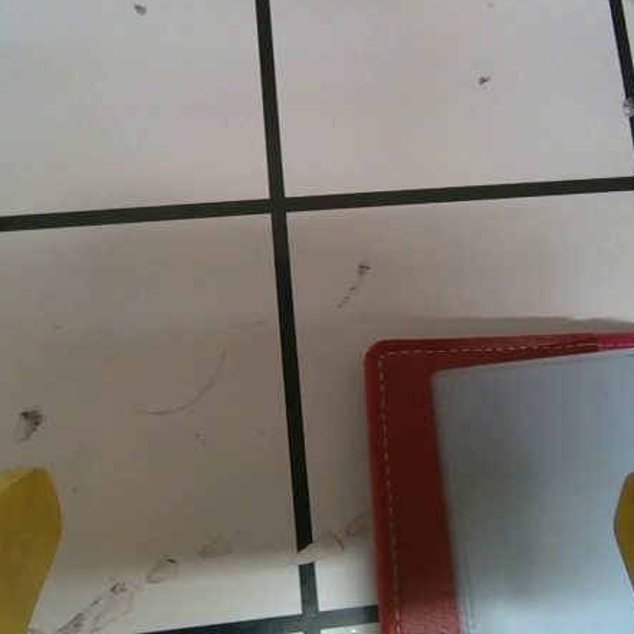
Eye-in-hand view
> Along the approach direction, how far must the gripper still advance to reach the red card holder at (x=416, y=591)? Give it in cm.
1.7 cm
> To get the tool pointing straight at the red card holder, which way do I go and by how much?
[A] 1.8 cm right, 4.6 cm up
[B] 1.8 cm right, 4.6 cm down
B
